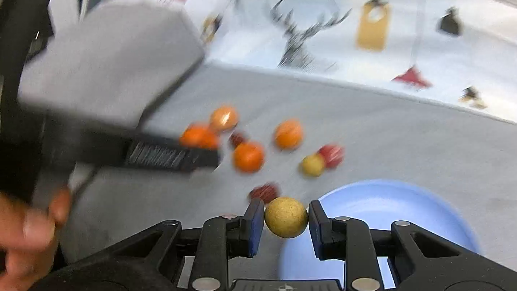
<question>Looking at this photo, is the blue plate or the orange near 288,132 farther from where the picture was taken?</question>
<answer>orange</answer>
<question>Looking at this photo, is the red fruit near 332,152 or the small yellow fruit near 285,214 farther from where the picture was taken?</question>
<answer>red fruit</answer>
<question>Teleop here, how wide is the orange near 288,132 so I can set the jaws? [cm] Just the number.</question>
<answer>3.7</answer>
